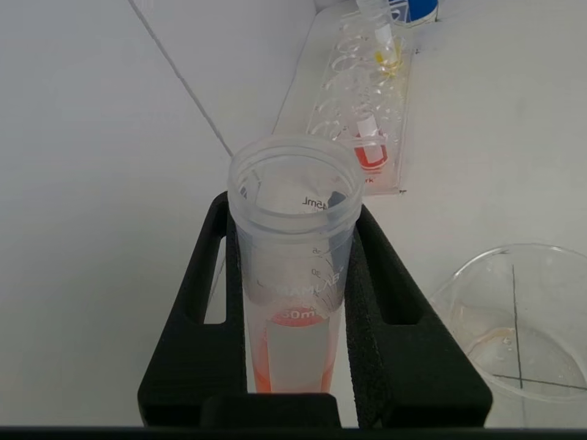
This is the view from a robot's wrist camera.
From where the picture was taken, the surface at (x=556, y=273) is about 31.8 cm away.
Comparing how far the surface at (x=494, y=232) and the surface at (x=114, y=71) are from the camera, the nearer is the surface at (x=114, y=71).
For the surface at (x=16, y=250) versus the surface at (x=158, y=383), closer to the camera is the surface at (x=158, y=383).
